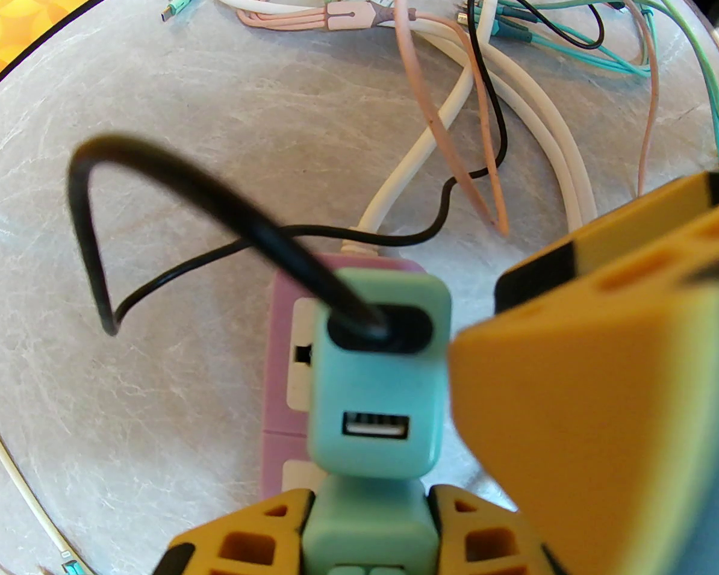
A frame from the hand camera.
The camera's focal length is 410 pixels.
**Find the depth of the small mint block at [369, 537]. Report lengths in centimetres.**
6.1cm

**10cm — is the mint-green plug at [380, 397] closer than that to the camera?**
Yes

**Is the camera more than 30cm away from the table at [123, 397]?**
No

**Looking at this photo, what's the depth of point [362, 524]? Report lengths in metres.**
0.063m

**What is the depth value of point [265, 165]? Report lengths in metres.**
0.159m

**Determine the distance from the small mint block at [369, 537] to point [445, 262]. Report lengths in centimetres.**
11.0cm

